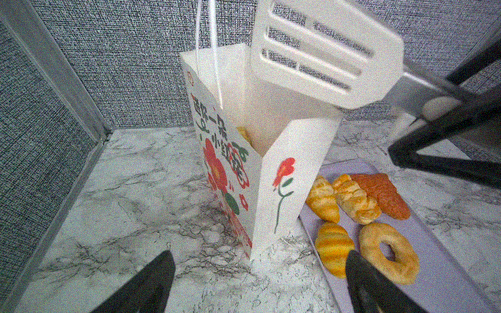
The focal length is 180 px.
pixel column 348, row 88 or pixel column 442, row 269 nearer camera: Pixel column 348, row 88
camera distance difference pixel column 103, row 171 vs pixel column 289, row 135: 0.268m
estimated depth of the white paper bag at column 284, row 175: 0.199m
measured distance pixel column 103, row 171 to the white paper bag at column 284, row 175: 0.469m
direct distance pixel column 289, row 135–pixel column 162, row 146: 0.446m
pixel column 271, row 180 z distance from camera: 0.184m
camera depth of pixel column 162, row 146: 0.490m
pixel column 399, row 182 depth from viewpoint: 0.477m
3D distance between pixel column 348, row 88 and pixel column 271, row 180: 0.105m
